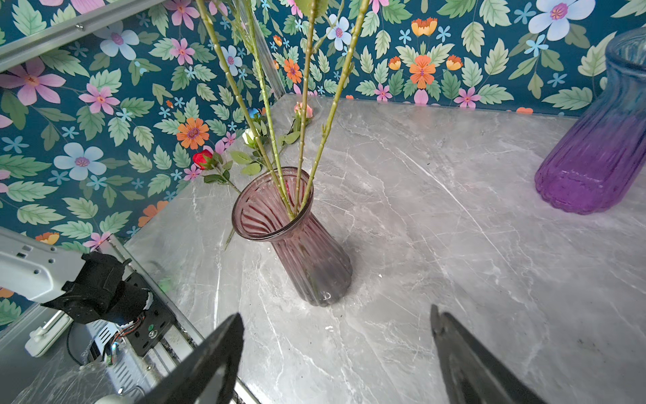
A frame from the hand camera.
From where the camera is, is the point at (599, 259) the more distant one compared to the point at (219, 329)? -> yes
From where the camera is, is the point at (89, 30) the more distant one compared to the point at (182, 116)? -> no
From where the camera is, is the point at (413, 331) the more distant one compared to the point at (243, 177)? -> no
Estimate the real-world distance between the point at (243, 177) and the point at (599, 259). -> The actual distance between the point at (243, 177) and the point at (599, 259) is close to 745 millimeters.
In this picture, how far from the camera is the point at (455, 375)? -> As far as I can tell, the point at (455, 375) is 83 millimeters from the camera.
